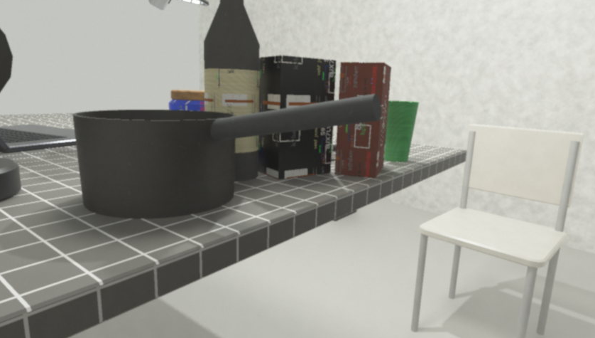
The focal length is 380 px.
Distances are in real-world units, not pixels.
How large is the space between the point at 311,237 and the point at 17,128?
1908 mm

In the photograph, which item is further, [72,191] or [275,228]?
[72,191]

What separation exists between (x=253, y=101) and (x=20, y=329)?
1.211ft

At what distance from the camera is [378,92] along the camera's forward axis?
1.794 ft

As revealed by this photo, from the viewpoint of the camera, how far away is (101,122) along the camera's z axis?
348mm

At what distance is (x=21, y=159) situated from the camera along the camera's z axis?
0.621 metres

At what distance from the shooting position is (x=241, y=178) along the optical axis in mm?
526

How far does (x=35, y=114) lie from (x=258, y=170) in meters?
1.293

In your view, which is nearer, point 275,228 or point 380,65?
point 275,228

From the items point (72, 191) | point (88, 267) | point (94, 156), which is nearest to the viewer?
point (88, 267)

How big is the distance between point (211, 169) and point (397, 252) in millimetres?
2168

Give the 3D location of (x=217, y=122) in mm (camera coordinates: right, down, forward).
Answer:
(-80, -47, 379)

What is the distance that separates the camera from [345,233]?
2659 millimetres

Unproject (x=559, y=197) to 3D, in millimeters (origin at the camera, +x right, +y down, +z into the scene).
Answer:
(1037, 112, 1501)

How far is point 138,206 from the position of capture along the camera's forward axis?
36.3 centimetres

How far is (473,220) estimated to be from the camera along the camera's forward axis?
160.8cm

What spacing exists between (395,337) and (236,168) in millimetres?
1328

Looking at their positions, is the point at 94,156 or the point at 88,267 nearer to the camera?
the point at 88,267

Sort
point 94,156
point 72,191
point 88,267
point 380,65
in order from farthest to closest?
point 380,65 → point 72,191 → point 94,156 → point 88,267

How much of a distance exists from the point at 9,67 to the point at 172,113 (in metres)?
0.177

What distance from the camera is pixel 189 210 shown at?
38.1cm

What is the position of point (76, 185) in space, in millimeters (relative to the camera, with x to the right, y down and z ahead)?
(-279, 21, 477)

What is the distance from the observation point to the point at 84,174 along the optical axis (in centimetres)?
37.7
